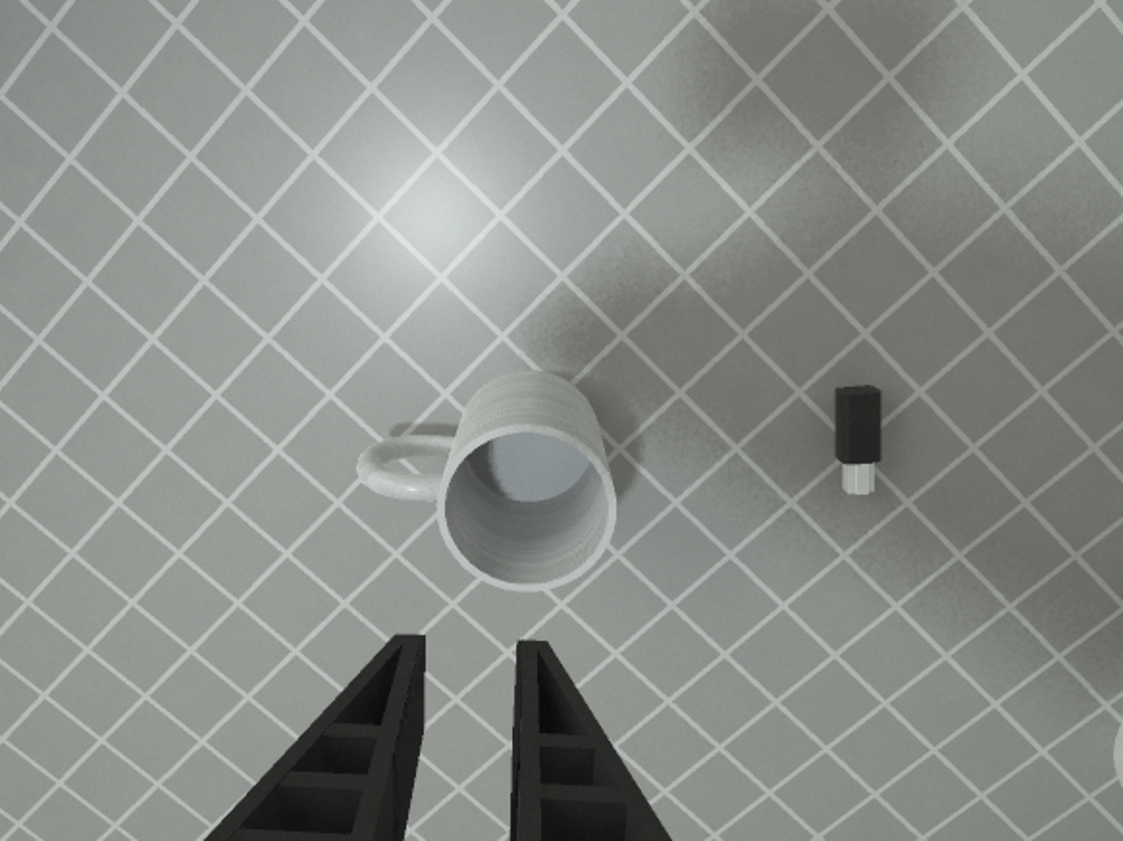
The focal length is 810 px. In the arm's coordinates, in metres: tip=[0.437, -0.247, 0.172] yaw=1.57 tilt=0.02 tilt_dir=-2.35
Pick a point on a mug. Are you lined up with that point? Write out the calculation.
Mug: pixel (513, 482)
Spot straight below the gripper: (517, 329)
Offset right in the image ~ 0.001 m
Offset up in the image ~ -0.072 m
Image right, in the arm's axes = (cos(yaw), sin(yaw)) = (cos(1.57), sin(1.57)) = (0.001, 1.000)
Image up, in the arm's axes = (-sin(yaw), cos(yaw)) = (-1.000, 0.001)
Move = offset right * image right + offset up * image up = 0.001 * (0.001, 1.000) + (-0.072) * (-1.000, 0.001) = (0.072, 0.001) m
Target = tip + move = (0.437, -0.247) + (0.072, 0.001) = (0.509, -0.246) m
Distance to move = sqrt(0.072**2 + 0.001**2) = 0.072 m
Lined up (within 0.02 m)? 0.072 >= 0.02, so no
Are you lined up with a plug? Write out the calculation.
Plug: pixel (858, 435)
Spot straight below the gripper: (517, 329)
Offset right in the image ~ 0.152 m
Offset up in the image ~ -0.039 m
Image right, in the arm's axes = (cos(yaw), sin(yaw)) = (cos(1.57), sin(1.57)) = (0.001, 1.000)
Image up, in the arm's axes = (-sin(yaw), cos(yaw)) = (-1.000, 0.001)
Move = offset right * image right + offset up * image up = 0.152 * (0.001, 1.000) + (-0.039) * (-1.000, 0.001) = (0.039, 0.152) m
Target = tip + move = (0.437, -0.247) + (0.039, 0.152) = (0.476, -0.095) m
Distance to move = sqrt(0.039**2 + 0.152**2) = 0.157 m
Lined up (within 0.02 m)? 0.157 >= 0.02, so no
